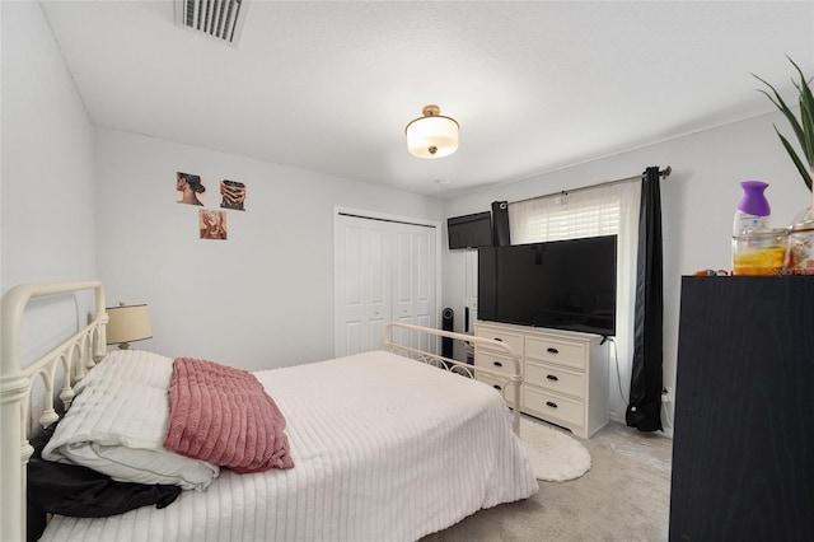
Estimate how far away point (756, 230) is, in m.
0.837
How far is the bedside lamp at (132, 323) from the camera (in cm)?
201.6
